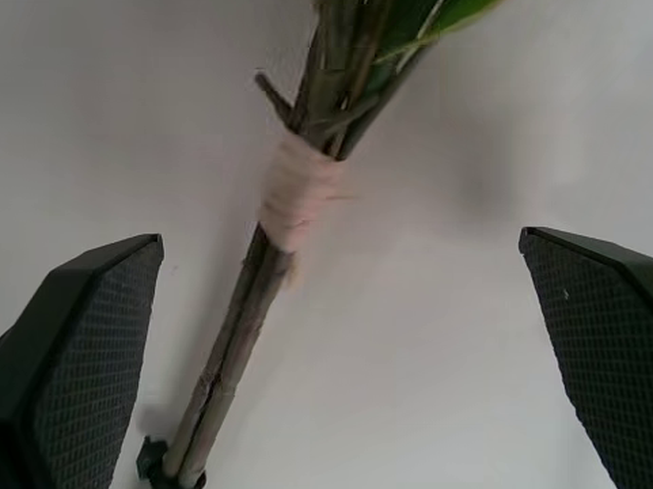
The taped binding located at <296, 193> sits 103 millimeters from the camera.
